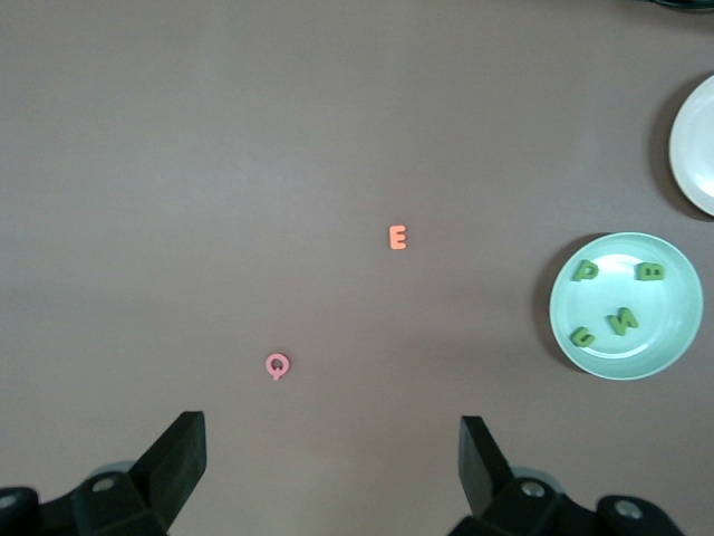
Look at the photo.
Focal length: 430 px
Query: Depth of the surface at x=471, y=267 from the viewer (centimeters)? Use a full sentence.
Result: From the viewpoint of this photo, the surface at x=471, y=267 is 59.7 cm away.
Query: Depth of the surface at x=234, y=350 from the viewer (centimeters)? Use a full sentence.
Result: From the viewpoint of this photo, the surface at x=234, y=350 is 62.0 cm away.
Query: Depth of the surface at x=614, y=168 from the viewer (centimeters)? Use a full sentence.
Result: From the viewpoint of this photo, the surface at x=614, y=168 is 57.7 cm away.
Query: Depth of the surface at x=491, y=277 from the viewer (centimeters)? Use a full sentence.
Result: From the viewpoint of this photo, the surface at x=491, y=277 is 59.7 cm away.
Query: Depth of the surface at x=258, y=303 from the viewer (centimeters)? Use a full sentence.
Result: From the viewpoint of this photo, the surface at x=258, y=303 is 61.3 cm away.
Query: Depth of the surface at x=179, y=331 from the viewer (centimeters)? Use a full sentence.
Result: From the viewpoint of this photo, the surface at x=179, y=331 is 62.1 cm away.
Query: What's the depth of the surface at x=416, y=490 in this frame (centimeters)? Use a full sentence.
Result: The estimated depth of the surface at x=416, y=490 from the camera is 62.9 cm.
